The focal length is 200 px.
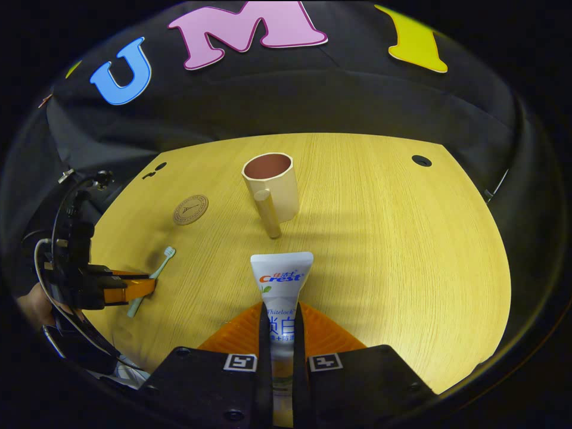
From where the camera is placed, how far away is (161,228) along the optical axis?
366 mm

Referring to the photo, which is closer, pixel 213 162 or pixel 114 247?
pixel 114 247

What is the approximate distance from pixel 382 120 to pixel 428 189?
26.8 centimetres

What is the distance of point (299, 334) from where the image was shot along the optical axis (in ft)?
0.291

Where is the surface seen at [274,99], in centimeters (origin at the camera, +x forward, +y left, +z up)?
(43.5, 2.8, 35.5)

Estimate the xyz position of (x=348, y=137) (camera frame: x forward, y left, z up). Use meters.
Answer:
(0.503, -0.183, 0.254)

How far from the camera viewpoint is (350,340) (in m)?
0.077

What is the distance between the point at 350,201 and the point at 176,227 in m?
0.350

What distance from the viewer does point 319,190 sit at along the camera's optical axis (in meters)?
0.362

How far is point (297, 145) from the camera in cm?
50.5

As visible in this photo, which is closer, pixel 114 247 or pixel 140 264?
pixel 140 264

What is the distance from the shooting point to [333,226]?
0.298 metres

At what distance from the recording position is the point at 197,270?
0.279 meters

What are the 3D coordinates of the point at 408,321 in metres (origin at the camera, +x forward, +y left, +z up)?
(0.171, -0.158, -0.152)

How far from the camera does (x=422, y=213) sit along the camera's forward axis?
282mm

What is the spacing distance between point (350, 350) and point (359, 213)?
0.877ft

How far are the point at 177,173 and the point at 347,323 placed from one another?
624mm

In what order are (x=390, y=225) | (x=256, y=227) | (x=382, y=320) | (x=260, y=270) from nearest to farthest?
1. (x=260, y=270)
2. (x=382, y=320)
3. (x=390, y=225)
4. (x=256, y=227)

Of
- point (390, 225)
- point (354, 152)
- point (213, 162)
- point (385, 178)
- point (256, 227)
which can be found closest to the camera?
point (390, 225)

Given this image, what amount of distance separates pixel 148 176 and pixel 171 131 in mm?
215

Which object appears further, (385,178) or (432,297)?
(385,178)

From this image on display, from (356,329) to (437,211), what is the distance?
27.2 cm

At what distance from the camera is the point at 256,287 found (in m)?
0.246
